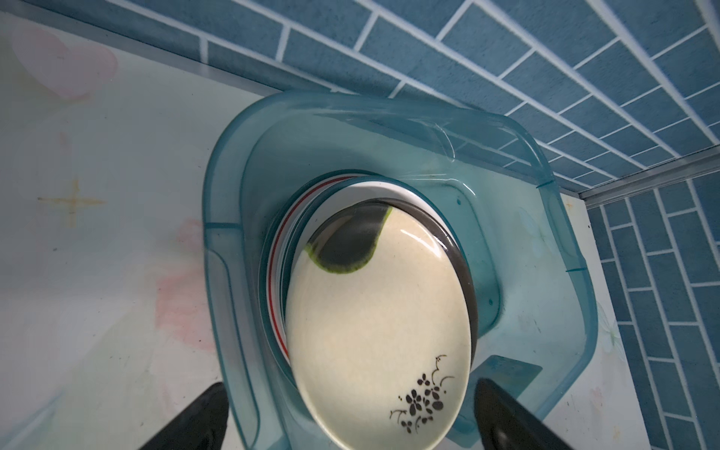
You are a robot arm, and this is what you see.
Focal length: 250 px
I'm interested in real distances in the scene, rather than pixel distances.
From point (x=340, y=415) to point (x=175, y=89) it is 0.26 m.
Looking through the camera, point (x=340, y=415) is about 0.15 m away.
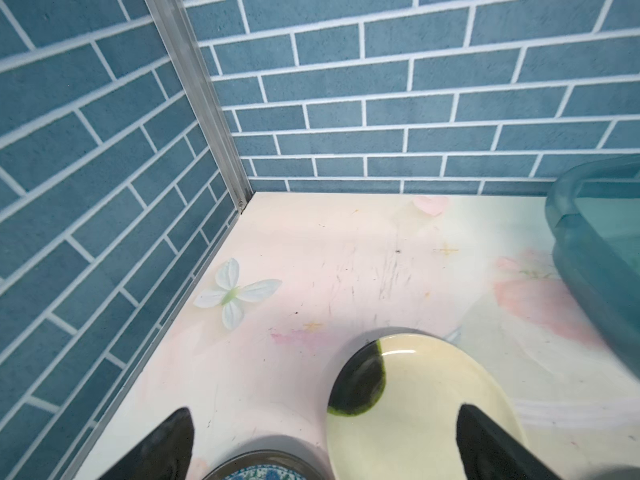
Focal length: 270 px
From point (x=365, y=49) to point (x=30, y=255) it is 0.43 m.
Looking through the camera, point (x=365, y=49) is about 0.36 m away.
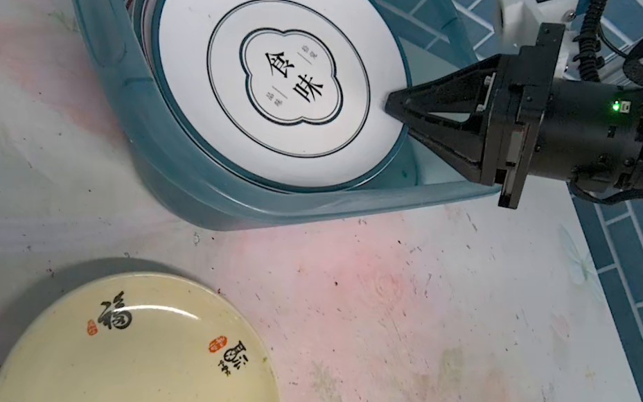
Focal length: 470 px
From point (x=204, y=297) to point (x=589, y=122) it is 0.24 m.
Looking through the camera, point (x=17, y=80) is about 0.28 m away.
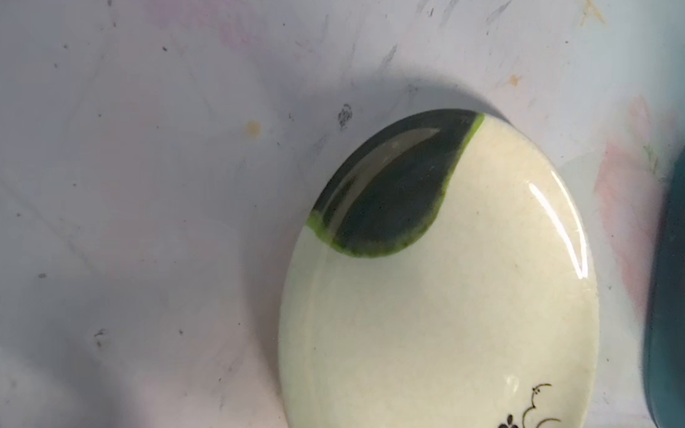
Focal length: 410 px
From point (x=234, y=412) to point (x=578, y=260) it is 0.16 m.
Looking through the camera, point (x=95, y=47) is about 0.12 m away.
